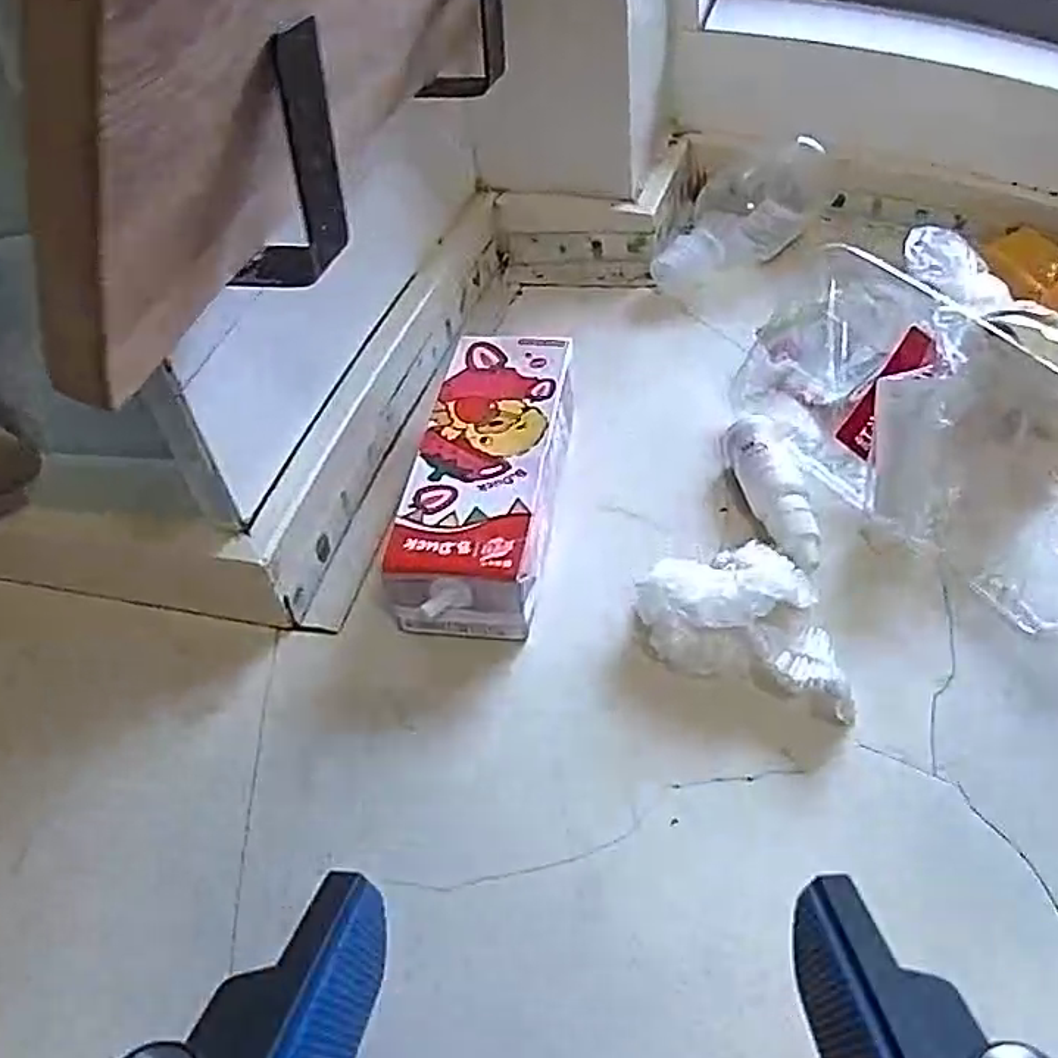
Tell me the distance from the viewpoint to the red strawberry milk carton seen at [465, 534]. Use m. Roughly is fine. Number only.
0.32

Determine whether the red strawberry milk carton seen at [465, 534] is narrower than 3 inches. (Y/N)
Y

